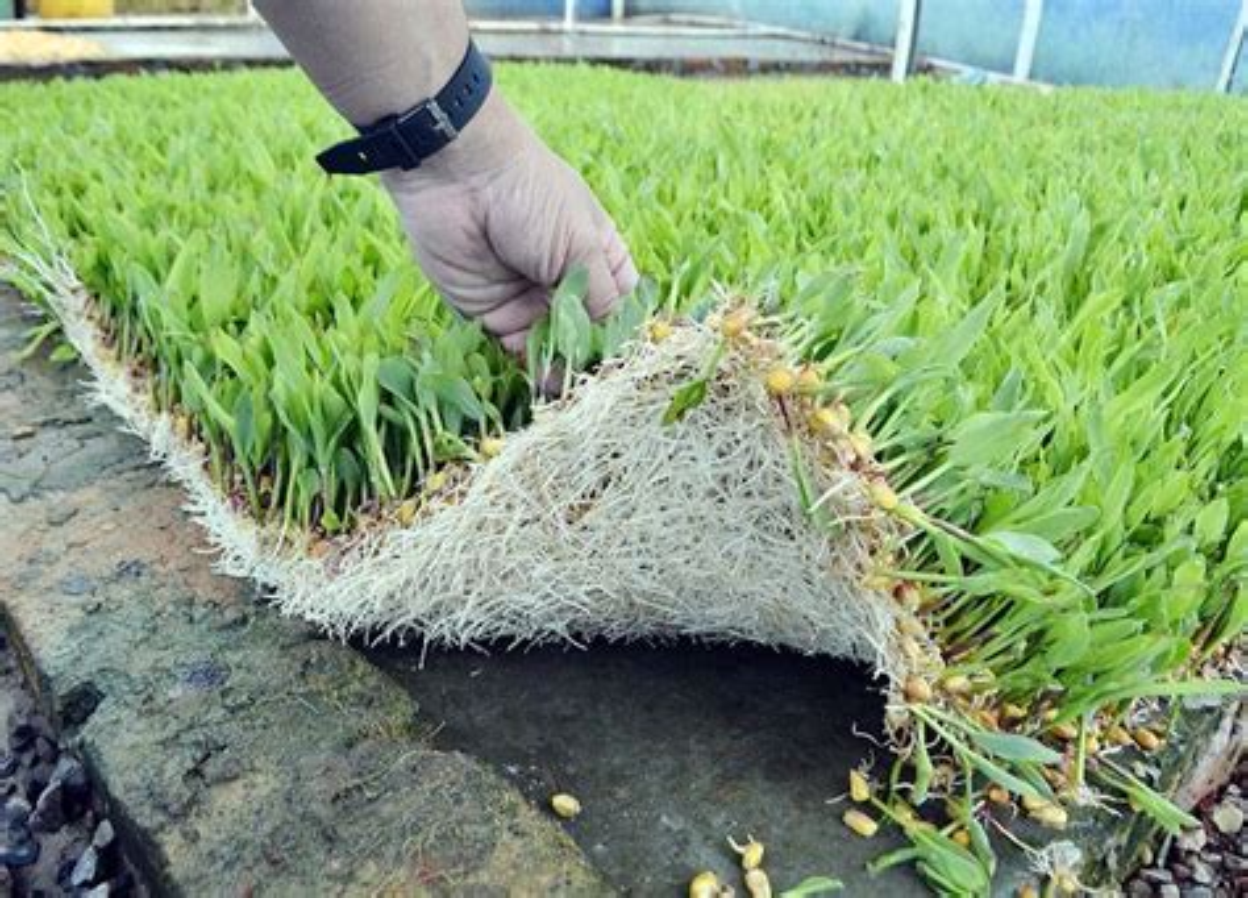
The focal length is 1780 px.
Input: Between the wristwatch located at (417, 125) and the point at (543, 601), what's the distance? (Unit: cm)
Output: Best guess: 19.8 cm.
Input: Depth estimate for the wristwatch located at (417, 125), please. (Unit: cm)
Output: That's 71.1 cm.
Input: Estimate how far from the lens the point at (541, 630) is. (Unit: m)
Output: The camera is 0.738 m from the point at (541, 630).
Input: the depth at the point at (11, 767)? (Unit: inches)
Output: Its depth is about 29.9 in.
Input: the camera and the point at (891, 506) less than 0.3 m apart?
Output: no
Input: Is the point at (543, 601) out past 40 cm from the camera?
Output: yes
